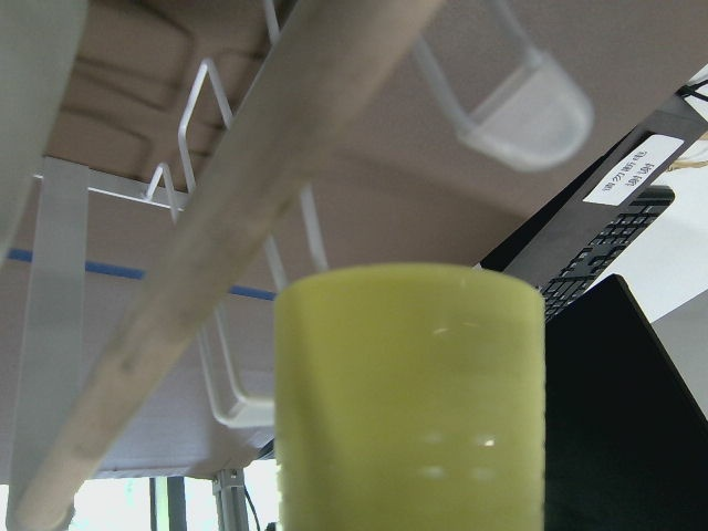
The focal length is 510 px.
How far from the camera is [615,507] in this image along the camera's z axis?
418 mm

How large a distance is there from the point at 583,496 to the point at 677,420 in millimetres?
116

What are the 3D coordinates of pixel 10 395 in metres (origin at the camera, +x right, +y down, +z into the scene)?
(-0.284, 0.109, 0.420)

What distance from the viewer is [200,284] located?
0.268ft

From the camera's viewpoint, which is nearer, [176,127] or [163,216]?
[176,127]

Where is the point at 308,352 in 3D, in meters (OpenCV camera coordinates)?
(-0.010, 0.019, 0.108)

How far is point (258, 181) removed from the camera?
68mm

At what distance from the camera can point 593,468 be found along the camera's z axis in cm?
44.1

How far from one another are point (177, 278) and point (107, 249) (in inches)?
10.42

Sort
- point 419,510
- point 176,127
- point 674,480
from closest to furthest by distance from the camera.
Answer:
1. point 419,510
2. point 176,127
3. point 674,480

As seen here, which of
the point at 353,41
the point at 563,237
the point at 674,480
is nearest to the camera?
the point at 353,41

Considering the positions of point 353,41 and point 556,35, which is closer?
point 353,41

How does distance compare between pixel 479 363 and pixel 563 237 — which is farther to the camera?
pixel 563 237

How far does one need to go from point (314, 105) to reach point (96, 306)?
347 mm

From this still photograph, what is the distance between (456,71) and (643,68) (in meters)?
0.12

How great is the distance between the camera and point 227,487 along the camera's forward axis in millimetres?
673

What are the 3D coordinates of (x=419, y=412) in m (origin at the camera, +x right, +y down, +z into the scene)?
(0.013, 0.029, 0.099)

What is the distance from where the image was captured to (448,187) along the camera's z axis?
0.35m

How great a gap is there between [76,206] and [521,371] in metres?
0.22

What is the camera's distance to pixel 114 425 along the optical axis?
0.11m

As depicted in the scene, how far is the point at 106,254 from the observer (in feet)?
1.05

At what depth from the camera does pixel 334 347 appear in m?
0.10

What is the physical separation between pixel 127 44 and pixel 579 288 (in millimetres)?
670
